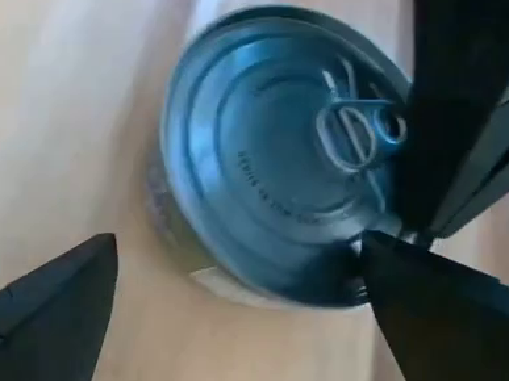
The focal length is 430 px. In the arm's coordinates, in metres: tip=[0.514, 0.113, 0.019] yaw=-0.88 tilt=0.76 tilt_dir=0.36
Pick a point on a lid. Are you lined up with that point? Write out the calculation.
Lid: at (279, 209)
Where the gripper would land, going straight down: (246, 248)
Offset right in the picture ~ 0.006 m
Offset up in the picture ~ 0.008 m
Picture right, in the arm's axes = (cos(yaw), sin(yaw)) = (cos(-0.88), sin(-0.88)) = (0.637, -0.771)
Picture up, in the arm's axes = (-sin(yaw), cos(yaw)) = (0.771, 0.637)
Move = offset right * picture right + offset up * picture up = 0.006 * (0.637, -0.771) + 0.008 * (0.771, 0.637) = (0.010, 0.000) m
New position = tip + move = (0.514, 0.113) + (0.010, 0.000) = (0.524, 0.113) m
Length of the move = sqrt(0.010**2 + 0.000**2) = 0.010 m
Lined up (within 0.02 m)? 0.010 < 0.02, so yes
